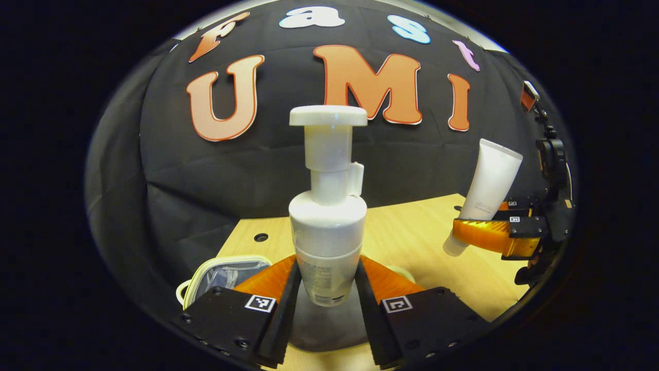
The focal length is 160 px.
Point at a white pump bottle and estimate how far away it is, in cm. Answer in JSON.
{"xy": [326, 209], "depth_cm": 8.7}
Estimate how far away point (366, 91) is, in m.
0.433
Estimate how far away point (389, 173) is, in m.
0.615
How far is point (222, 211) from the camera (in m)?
0.602
